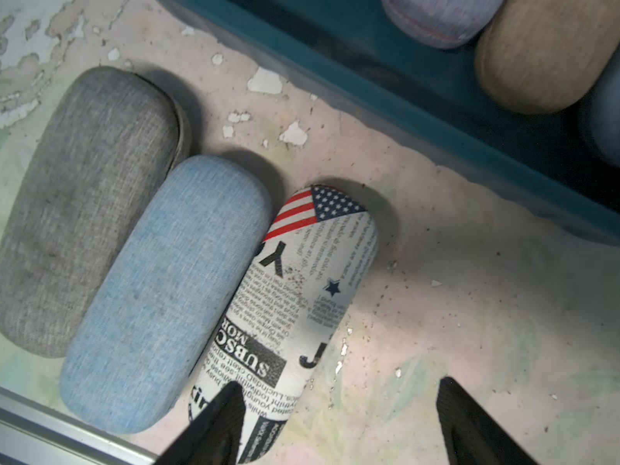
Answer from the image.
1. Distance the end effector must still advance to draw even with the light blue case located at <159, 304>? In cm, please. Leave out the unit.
4.5
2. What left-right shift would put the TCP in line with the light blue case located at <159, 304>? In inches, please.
left: 3.6
